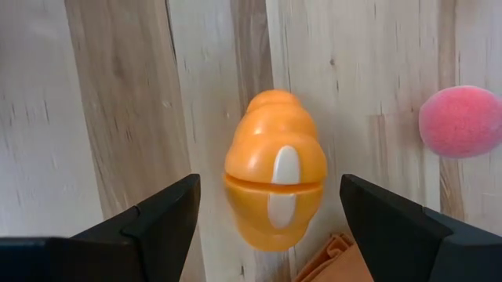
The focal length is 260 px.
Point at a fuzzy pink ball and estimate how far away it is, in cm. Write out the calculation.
Location: (460, 121)
Endpoints: (460, 86), (460, 157)
Apparent size = 157 - 86 = 71 px
Real size ≈ 3.2 cm
Depth = focal length × real size / apparent size = 260 × 3.2 / 71 = 11.7 cm
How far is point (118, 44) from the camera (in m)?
0.114
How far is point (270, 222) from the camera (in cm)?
9.2
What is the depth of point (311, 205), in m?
0.095
